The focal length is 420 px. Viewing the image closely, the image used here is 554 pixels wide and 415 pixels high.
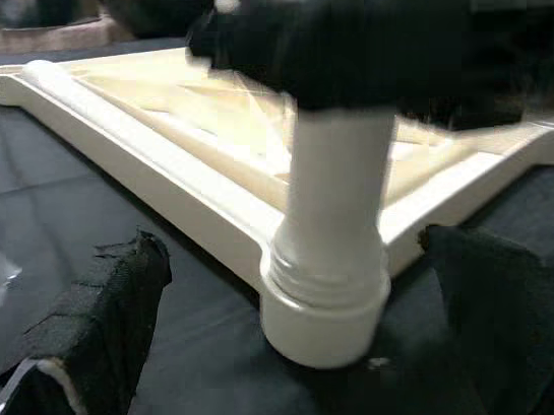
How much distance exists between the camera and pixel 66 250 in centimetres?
24.2

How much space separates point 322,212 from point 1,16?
1.15 metres

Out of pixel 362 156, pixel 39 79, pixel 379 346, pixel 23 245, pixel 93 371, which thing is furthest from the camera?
pixel 39 79

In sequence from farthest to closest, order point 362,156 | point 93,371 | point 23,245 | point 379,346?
point 23,245, point 379,346, point 362,156, point 93,371

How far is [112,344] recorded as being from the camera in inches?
2.72

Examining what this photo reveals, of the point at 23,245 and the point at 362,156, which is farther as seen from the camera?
the point at 23,245

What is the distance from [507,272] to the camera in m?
0.07

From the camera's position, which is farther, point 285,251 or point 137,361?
point 285,251

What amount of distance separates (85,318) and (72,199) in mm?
255

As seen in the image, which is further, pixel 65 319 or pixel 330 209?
pixel 330 209

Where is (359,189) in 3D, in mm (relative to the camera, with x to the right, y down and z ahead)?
(26, -6, 134)

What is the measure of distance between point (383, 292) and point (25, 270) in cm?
19.5

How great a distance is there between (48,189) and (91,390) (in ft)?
0.92

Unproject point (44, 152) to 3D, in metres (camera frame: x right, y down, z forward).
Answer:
(-0.205, -0.048, 0.354)

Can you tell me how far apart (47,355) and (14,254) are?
0.22 metres

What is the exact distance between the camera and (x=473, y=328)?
0.08 m

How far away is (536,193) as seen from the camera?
0.32m

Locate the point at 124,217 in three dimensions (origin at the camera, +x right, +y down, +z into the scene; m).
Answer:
(-0.101, 0.007, 0.269)

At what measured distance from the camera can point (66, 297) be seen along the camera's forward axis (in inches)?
2.70

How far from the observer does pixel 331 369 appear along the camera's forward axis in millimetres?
178

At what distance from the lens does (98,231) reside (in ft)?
0.84

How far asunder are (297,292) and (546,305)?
0.10m

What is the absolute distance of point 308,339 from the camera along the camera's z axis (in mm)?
163
